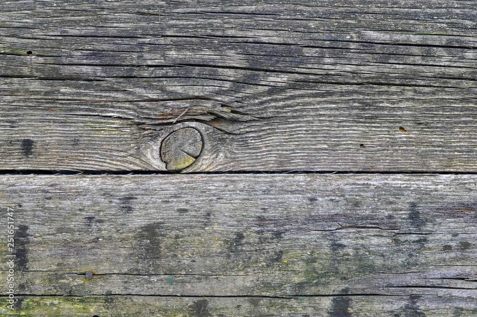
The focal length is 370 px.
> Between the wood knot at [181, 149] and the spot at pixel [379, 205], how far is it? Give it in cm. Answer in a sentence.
The real-world distance between the spot at pixel [379, 205] and the wood knot at [181, 149] is approximately 20.4 cm.
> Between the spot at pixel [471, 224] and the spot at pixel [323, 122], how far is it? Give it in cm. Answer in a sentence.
Taking depth into account, the spot at pixel [323, 122] and the spot at pixel [471, 224] are 17.9 cm apart.
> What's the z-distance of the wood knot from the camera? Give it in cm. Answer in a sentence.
From where the picture was taken, the wood knot is about 36.1 cm away.
